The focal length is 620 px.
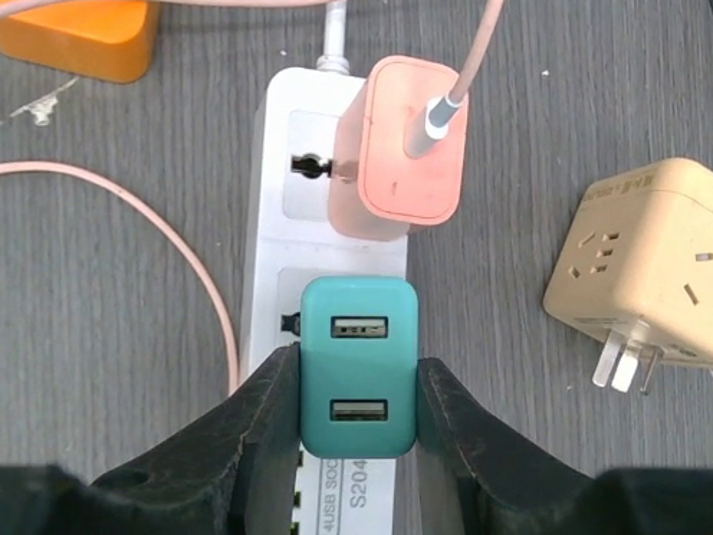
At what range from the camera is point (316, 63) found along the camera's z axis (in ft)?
0.713

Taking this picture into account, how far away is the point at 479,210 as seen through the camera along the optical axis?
0.802 feet

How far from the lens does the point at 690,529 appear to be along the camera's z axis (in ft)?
0.101

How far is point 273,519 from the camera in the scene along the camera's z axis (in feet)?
0.286

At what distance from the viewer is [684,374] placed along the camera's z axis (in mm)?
264

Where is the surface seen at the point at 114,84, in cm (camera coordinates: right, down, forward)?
(-8.1, -6.1, 21.3)

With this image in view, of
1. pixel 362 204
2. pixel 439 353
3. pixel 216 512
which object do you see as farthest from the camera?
pixel 439 353

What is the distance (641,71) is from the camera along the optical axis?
0.886 feet

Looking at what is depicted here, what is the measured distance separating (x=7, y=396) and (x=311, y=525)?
10.4 cm

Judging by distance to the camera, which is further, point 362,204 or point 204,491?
point 362,204

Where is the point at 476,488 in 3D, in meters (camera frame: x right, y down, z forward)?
(0.014, 0.025, 0.070)

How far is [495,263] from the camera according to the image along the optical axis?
24.4cm

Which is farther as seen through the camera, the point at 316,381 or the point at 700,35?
the point at 700,35

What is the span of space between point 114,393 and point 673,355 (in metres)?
0.195

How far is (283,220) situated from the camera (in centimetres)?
19.3

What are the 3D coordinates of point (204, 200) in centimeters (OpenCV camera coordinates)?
(-5.2, -2.3, 21.7)

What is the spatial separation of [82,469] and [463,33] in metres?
0.211

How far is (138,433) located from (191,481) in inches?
5.73

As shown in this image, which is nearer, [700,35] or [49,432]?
[49,432]

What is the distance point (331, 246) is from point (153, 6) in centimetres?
9.2

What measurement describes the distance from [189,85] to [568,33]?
0.156 metres

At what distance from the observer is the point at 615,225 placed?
0.711ft

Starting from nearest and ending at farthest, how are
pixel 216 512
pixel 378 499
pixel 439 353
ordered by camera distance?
1. pixel 216 512
2. pixel 378 499
3. pixel 439 353
